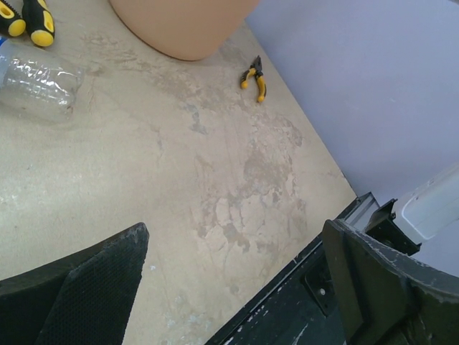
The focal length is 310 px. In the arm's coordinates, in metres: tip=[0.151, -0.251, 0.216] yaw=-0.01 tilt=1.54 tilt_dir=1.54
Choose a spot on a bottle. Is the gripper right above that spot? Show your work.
Bottle: at (12, 72)
Going straight down, the gripper lands at: (99, 318)
Gap right in the picture ≈ -0.148 m
Gap up in the picture ≈ 0.166 m
Picture right, in the arm's axes = (cos(yaw), sin(yaw)) = (cos(-0.01), sin(-0.01)) = (1.000, -0.010)
Picture up, in the arm's axes = (-sin(yaw), cos(yaw)) = (0.010, 1.000)
Move = gap right × picture right + gap up × picture up = -0.148 × (1.000, -0.010) + 0.166 × (0.010, 1.000) = (-0.146, 0.167) m
Goal = tip + move = (0.151, -0.251) + (-0.146, 0.167) = (0.005, -0.084) m
Length of the move = √((-0.146)² + 0.167²) = 0.222 m
Lined up (within 0.02 m)? 0.222 ≥ 0.02, so no
